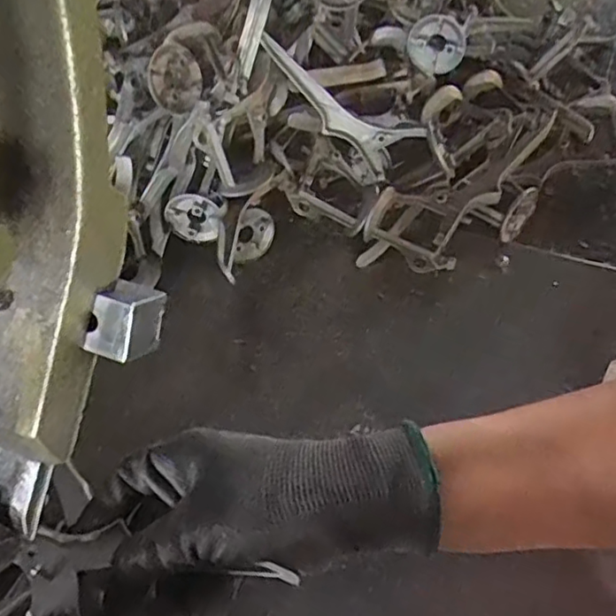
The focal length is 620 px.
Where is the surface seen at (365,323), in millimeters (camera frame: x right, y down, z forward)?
(41, 11, 442)

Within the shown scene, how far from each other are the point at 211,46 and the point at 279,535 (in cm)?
33.3

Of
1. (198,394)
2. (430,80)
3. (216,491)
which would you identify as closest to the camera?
(216,491)

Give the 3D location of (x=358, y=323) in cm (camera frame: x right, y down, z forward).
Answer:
(3.6, 1.1, 44.2)

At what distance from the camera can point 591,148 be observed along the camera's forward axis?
1.665 feet

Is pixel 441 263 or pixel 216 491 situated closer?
pixel 216 491

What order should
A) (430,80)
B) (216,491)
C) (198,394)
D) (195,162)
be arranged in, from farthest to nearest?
1. (430,80)
2. (195,162)
3. (198,394)
4. (216,491)

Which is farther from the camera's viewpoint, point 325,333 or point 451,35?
point 451,35

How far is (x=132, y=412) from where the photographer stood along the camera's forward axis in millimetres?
405

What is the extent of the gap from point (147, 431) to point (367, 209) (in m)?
0.221

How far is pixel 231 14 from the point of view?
46.6 cm

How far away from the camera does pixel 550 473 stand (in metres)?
0.273

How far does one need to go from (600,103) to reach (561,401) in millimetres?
331

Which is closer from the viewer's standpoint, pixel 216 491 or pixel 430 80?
pixel 216 491

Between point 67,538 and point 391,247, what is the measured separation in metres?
0.283

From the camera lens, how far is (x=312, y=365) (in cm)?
41.7

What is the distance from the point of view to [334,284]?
0.462 meters

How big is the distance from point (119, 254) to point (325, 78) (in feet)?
1.063

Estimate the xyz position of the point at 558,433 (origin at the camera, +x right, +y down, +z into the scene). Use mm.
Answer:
(115, 57, 283)

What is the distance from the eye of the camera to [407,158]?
56.0cm

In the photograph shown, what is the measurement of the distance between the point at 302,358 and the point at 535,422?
172 mm

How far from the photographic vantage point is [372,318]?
0.445m

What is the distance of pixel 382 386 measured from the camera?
16.26 inches
